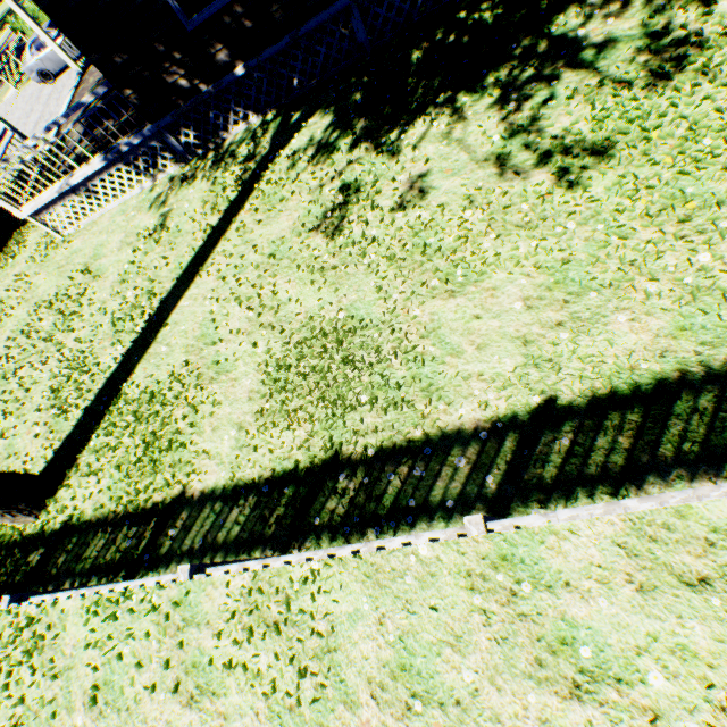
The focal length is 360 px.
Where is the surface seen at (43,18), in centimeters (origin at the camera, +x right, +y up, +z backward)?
(-2119, 2285, -2409)

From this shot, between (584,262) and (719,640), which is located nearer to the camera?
(719,640)

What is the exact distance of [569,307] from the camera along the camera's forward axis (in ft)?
13.4

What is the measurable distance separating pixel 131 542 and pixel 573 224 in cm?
738

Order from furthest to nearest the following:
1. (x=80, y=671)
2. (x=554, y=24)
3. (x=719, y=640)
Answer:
(x=554, y=24)
(x=80, y=671)
(x=719, y=640)

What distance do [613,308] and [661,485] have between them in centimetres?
180

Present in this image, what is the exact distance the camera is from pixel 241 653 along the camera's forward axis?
4.06 metres

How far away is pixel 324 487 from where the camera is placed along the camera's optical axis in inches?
174

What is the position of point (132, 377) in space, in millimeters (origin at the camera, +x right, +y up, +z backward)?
(-4340, -267, -6824)

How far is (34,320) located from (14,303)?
1.93 m

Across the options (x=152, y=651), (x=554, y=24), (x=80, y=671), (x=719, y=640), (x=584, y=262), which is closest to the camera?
(x=719, y=640)

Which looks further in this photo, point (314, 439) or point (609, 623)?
point (314, 439)

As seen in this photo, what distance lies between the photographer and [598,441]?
348 centimetres

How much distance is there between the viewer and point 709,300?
3.55m

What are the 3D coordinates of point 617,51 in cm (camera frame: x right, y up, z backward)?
(361, 444, -517)

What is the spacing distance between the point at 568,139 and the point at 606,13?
8.35ft

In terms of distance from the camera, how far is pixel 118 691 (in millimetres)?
4398

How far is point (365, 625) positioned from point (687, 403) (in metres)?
3.74

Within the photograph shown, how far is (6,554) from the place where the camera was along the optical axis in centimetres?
632

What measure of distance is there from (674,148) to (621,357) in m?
2.74

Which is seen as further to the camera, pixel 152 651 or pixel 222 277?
pixel 222 277

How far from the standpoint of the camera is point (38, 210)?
10.0 metres

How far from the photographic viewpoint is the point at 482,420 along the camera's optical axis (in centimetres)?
398
